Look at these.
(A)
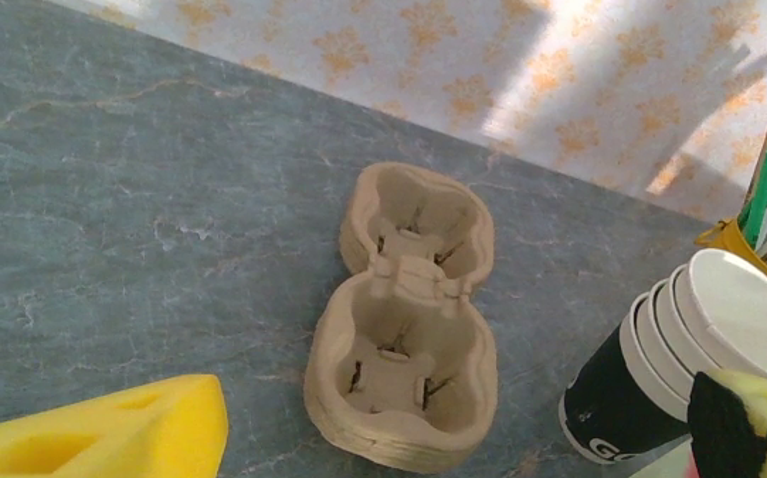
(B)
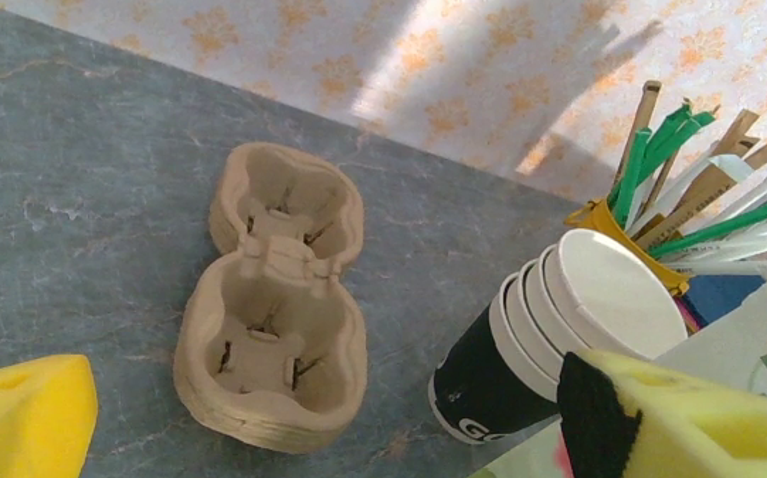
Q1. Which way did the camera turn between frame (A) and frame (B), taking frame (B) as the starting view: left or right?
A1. Left

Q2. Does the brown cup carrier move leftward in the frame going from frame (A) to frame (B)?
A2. Yes

